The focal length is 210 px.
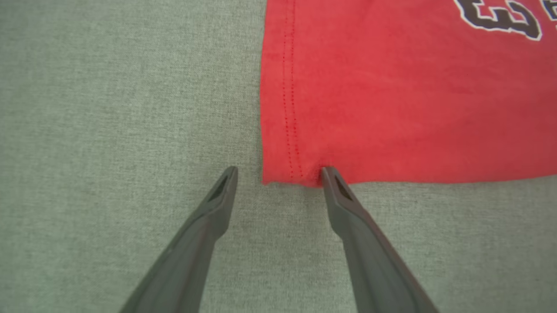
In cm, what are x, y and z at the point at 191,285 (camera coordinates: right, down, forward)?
(-2.5, 4.1, 6.3)

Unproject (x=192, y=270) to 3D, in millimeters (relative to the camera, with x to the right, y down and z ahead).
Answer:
(-25, 37, 64)

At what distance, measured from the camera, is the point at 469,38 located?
13.4cm

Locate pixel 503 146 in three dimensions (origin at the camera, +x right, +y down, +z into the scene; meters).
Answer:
(0.131, -0.002, 0.115)

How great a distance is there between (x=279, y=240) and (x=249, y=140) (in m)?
0.053

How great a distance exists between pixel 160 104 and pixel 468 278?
7.54 inches

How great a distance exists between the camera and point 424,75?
124 millimetres

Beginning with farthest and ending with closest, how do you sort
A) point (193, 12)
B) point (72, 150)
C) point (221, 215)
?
point (193, 12) > point (72, 150) > point (221, 215)

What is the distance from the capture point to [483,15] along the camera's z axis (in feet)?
0.470

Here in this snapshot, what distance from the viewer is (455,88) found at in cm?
12.3

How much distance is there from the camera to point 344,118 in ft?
0.364

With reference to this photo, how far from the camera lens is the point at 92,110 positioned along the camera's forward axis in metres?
0.110

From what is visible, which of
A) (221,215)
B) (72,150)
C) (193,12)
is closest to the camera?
(221,215)

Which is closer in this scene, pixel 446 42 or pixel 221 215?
pixel 221 215

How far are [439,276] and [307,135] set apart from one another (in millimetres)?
104

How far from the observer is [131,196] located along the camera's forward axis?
0.104m

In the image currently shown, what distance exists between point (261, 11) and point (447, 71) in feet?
0.396

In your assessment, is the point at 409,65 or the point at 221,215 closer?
the point at 221,215

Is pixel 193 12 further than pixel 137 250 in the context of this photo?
Yes

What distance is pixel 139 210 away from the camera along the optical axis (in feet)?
0.338

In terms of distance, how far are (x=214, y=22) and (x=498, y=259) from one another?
215 mm

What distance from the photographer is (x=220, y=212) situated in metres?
0.081
